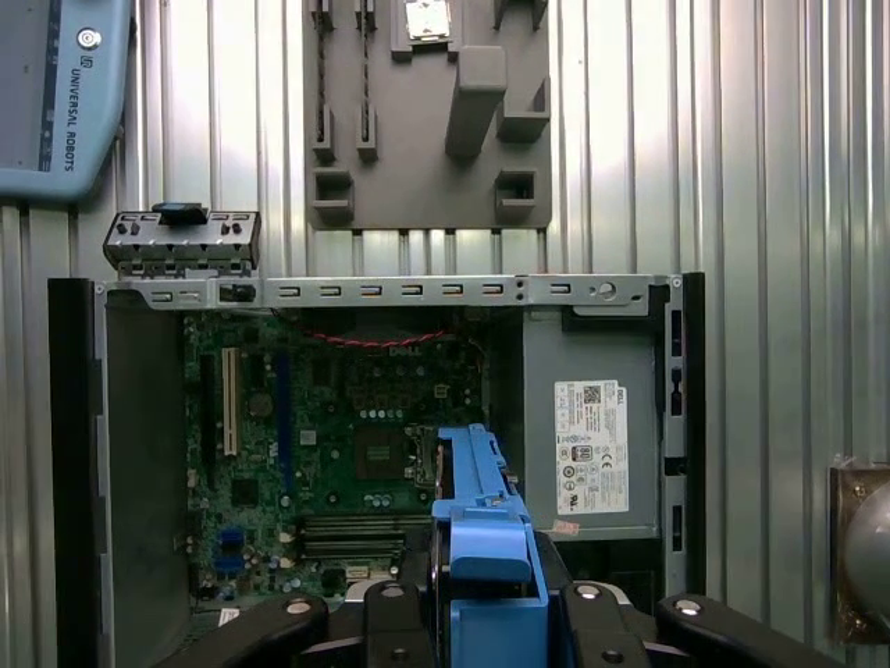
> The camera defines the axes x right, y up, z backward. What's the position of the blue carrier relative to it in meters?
0.008, -0.043, -0.122
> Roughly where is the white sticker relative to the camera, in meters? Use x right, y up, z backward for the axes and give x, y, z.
0.085, -0.061, -0.320
